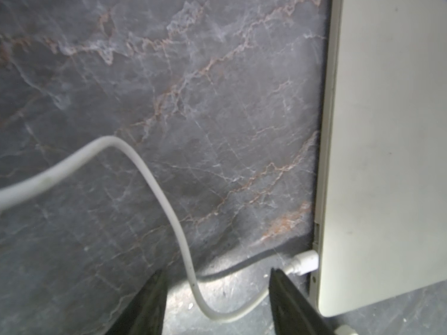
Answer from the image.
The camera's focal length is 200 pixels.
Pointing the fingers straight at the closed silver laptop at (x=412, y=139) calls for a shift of 14.4 cm right and 3.8 cm up.
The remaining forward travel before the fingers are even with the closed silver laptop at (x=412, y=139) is 7.6 cm.
